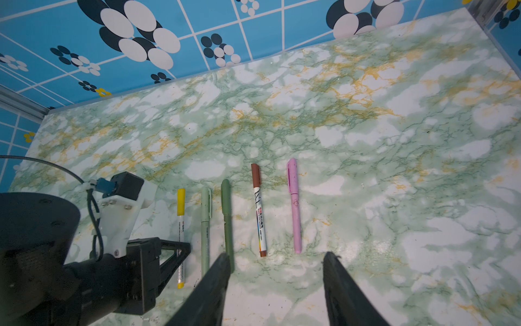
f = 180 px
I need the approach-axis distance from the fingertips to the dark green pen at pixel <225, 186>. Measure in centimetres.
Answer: Approximately 20.2 centimetres.
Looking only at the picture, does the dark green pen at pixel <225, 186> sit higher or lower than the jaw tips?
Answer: The dark green pen at pixel <225, 186> is higher in the picture.
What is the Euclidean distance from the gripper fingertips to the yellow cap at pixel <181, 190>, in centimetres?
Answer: About 28.9 centimetres from the yellow cap at pixel <181, 190>.
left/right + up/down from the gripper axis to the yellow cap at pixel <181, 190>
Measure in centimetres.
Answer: The in-plane displacement from the gripper axis to the yellow cap at pixel <181, 190> amounts to 16.7 centimetres left and 11.0 centimetres down.
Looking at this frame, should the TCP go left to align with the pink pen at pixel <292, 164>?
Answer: No.
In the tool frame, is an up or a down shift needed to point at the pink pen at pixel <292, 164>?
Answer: In the tool frame, pointing straight at the pink pen at pixel <292, 164> requires the gripper to move down.
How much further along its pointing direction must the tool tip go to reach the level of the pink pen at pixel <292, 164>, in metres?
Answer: 0.206 metres more.
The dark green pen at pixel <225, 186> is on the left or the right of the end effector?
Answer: Easy: left.
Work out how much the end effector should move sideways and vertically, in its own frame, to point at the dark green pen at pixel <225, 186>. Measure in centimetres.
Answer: The alignment correction needed for the dark green pen at pixel <225, 186> in the gripper frame is 8.4 centimetres left and 9.6 centimetres down.
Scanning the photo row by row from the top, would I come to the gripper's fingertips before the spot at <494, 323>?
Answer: Yes.
